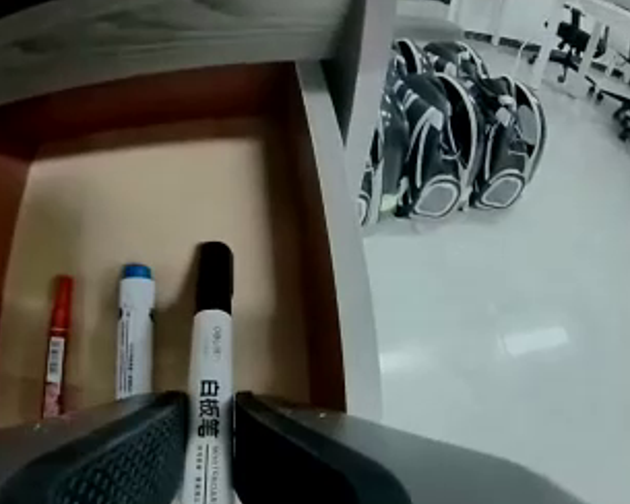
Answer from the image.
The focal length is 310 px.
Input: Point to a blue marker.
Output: (133, 329)
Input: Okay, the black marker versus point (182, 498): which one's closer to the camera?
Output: point (182, 498)
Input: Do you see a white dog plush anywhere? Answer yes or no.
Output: no
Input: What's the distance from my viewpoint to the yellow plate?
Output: not found
